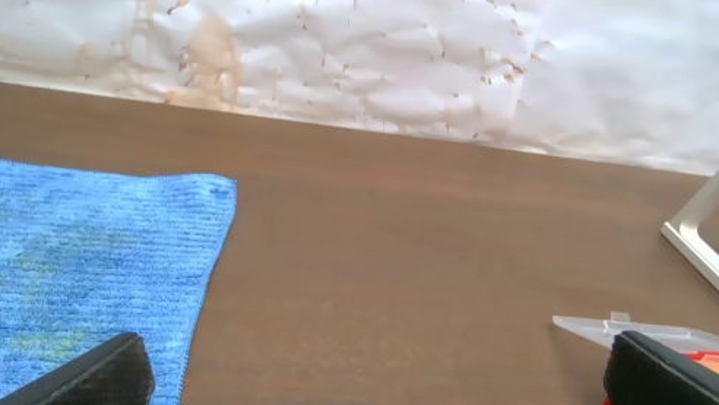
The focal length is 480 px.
What is the true 3D distance from the cloth at pixel <41, 288> to the white papered wall at pixel <377, 10>?
Answer: 0.438 m
Depth estimate for the cloth at pixel <41, 288>, please.
Answer: 0.312 m
What's the camera depth reading for the white papered wall at pixel <377, 10>?
Answer: 0.554 m
Depth comparison between the spot at <177, 176> and the spot at <133, 126>: which is farther?
Answer: The spot at <133, 126>
What is the distance between the spot at <252, 145> and the spot at <643, 174>, measured point to point?
Answer: 0.534 m
Distance of the spot at <252, 145> from the lens?
Answer: 0.536 m
